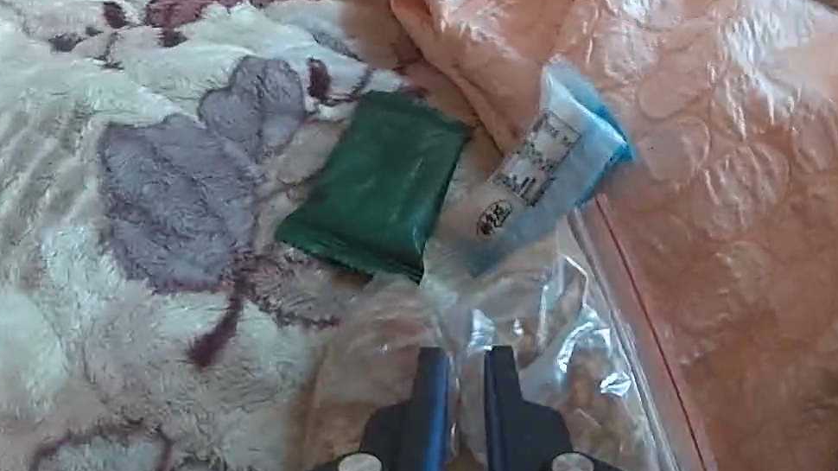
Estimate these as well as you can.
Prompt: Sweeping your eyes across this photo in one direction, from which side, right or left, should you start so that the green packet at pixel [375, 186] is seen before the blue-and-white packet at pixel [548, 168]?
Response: left

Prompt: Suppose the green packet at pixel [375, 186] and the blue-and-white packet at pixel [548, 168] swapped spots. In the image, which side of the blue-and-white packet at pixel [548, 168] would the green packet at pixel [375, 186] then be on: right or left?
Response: right

